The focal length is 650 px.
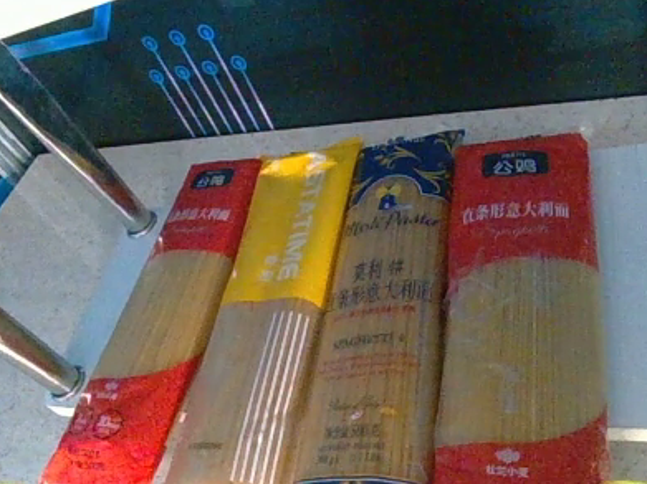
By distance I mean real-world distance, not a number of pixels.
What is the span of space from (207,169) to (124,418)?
22.6 centimetres

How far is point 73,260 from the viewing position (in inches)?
27.51

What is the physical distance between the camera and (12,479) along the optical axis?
527 millimetres

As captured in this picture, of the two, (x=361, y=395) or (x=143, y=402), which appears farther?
(x=143, y=402)

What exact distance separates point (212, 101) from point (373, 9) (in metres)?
0.22

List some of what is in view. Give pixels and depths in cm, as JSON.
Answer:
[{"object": "packs", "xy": [349, 352], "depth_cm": 37.4}]

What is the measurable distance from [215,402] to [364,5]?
0.36 metres

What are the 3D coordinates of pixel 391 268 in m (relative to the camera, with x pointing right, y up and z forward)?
(0.041, -0.016, 0.398)

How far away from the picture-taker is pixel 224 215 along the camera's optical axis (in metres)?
0.50

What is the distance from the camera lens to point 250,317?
0.42m

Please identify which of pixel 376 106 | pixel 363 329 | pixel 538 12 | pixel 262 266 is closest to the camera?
pixel 363 329

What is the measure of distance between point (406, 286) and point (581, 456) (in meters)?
0.14

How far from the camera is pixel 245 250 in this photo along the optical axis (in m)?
0.47

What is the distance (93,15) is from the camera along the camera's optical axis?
670 millimetres

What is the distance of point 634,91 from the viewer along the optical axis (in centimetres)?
54.8

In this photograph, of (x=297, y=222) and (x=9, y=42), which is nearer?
(x=297, y=222)

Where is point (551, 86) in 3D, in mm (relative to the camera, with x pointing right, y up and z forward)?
(195, 133, 567)

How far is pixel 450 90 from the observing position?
0.60 metres
